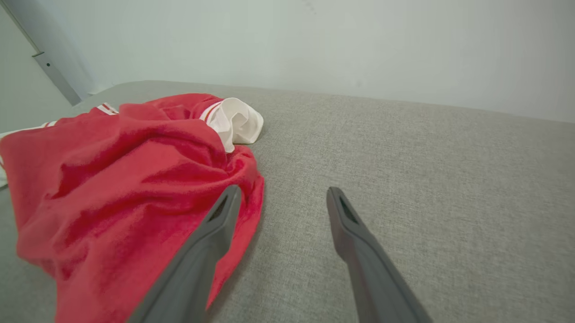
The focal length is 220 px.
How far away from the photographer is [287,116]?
0.291 m

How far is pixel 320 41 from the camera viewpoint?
20.68 inches

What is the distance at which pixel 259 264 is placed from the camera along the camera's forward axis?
15.8cm

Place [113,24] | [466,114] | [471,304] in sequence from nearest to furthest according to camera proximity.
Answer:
[471,304]
[466,114]
[113,24]

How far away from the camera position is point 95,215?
13.7 cm

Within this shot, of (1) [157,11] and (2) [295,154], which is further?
(1) [157,11]

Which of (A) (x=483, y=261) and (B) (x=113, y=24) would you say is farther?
(B) (x=113, y=24)

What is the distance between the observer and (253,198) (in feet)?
0.607

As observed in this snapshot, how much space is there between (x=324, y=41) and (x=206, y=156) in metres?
0.485

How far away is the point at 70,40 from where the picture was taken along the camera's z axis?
2.734ft

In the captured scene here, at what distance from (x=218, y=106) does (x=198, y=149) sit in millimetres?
69

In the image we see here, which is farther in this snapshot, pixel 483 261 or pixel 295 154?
pixel 295 154

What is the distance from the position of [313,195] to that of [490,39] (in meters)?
0.513

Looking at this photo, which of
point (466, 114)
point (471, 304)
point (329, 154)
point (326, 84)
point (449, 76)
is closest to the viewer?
point (471, 304)

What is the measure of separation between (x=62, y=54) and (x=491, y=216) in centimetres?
149.4

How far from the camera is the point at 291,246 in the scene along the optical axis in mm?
164

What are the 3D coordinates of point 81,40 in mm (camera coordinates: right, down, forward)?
(-799, -536, 812)

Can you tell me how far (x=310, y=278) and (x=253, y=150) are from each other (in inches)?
5.86

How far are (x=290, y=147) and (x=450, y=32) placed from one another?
448mm

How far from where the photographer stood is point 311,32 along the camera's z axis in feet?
1.699

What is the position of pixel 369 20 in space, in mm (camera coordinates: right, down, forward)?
(173, -334, 461)

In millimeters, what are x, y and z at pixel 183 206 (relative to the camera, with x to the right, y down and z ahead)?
(-75, 20, 158)

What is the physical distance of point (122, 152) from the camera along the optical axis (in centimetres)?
16.9
